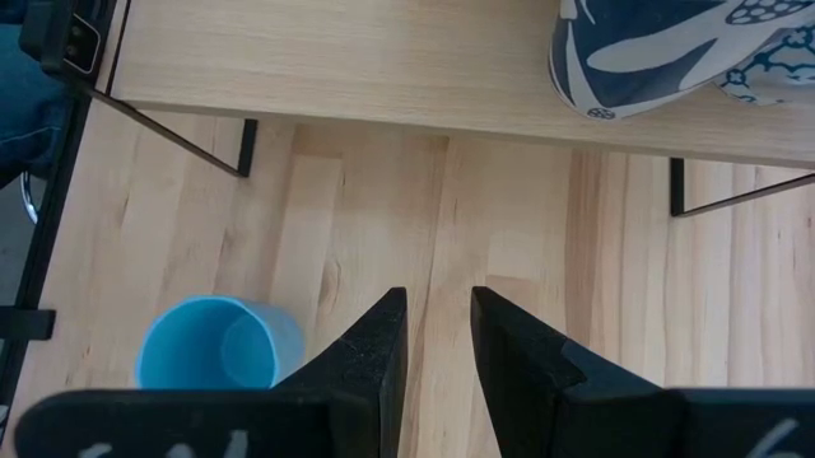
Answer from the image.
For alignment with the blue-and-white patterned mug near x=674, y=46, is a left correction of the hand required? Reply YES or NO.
NO

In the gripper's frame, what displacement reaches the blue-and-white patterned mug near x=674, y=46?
right 0.089 m, then up 0.066 m, then forward 0.071 m

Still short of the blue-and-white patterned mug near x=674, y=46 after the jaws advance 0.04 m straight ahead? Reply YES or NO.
YES

